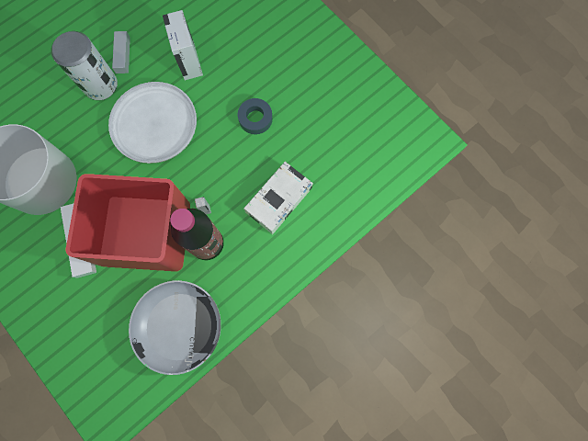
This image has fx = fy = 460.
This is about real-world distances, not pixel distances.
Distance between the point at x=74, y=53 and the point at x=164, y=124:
18.1 centimeters
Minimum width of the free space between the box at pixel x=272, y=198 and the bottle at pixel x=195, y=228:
5.6 centimeters
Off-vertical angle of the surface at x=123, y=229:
90 deg
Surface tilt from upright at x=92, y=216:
0 deg
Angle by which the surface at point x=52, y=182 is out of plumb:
0 deg
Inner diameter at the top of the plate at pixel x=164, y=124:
15.4 centimeters
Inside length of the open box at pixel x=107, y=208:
13.6 centimeters
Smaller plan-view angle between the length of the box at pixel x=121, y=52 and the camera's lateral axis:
88 deg
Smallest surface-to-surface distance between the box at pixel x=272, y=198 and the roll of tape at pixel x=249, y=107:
7.8 centimeters
